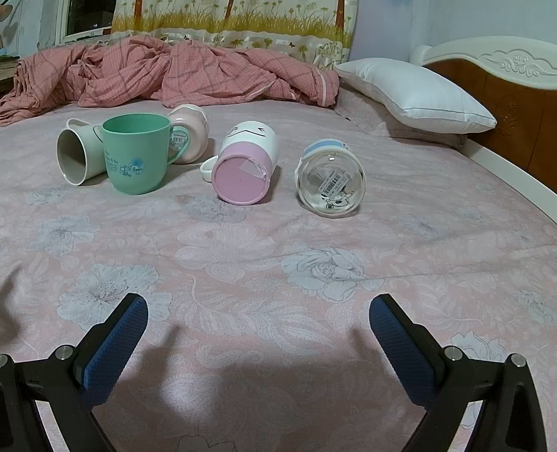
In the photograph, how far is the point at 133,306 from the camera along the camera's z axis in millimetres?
90

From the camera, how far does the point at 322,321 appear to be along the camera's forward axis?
160 millimetres

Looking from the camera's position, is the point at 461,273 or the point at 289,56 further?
the point at 289,56

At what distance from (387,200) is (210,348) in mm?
307

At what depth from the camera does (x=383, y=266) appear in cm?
21.8

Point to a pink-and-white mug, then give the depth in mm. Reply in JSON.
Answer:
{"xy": [246, 164], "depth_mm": 267}

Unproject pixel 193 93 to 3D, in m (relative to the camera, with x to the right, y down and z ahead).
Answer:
(-0.294, -0.468, 0.827)

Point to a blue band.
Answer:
(327, 143)

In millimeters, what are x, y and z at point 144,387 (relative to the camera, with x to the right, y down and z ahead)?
(-64, 81, 102)

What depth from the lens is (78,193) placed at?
0.855 feet

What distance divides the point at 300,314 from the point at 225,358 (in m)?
0.056

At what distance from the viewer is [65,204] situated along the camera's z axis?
0.780ft

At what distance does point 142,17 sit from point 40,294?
137.3 centimetres

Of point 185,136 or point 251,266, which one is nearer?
point 251,266

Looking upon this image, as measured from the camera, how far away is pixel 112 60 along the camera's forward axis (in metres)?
0.737

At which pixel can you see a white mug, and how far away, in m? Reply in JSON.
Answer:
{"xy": [76, 157], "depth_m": 0.307}

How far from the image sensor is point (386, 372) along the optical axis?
12.7 centimetres

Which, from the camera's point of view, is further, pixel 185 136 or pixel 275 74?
pixel 275 74

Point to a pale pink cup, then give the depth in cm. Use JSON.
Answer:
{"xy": [193, 130], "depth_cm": 35.2}

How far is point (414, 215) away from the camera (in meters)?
0.320

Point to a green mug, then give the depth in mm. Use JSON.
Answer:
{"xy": [137, 154], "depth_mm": 265}

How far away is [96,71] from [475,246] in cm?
125.7
